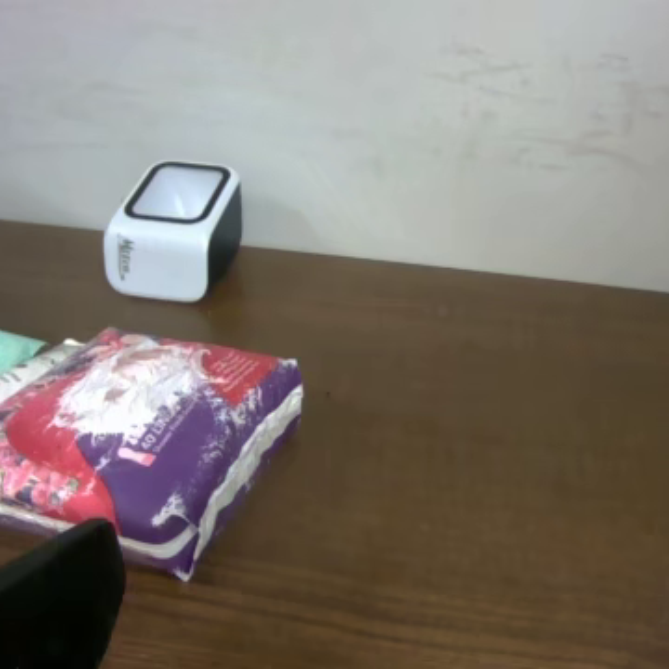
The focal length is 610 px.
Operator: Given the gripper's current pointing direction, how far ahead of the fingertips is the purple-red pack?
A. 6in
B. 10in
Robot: A. 6in
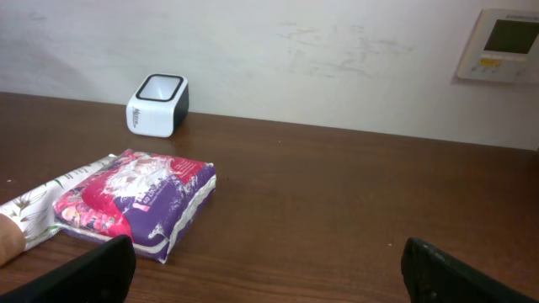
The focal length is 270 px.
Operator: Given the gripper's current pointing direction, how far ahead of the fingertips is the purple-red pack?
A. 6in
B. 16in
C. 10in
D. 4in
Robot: A. 6in
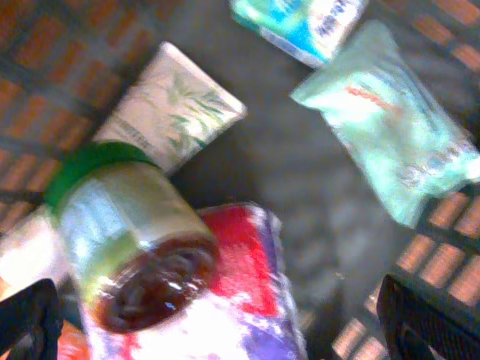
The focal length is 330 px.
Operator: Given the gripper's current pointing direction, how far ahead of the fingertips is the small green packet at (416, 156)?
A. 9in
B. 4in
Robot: B. 4in
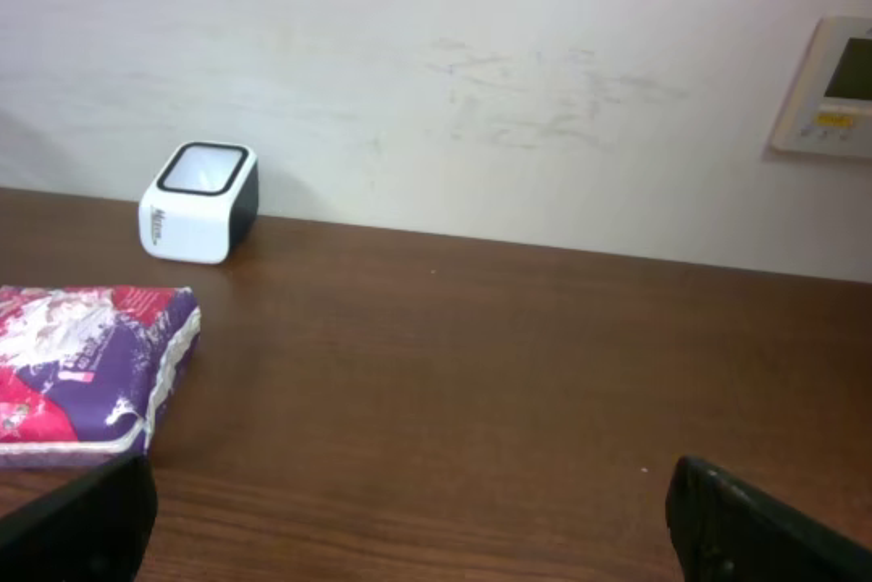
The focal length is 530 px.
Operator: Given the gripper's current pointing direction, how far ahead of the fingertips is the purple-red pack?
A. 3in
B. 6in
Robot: B. 6in
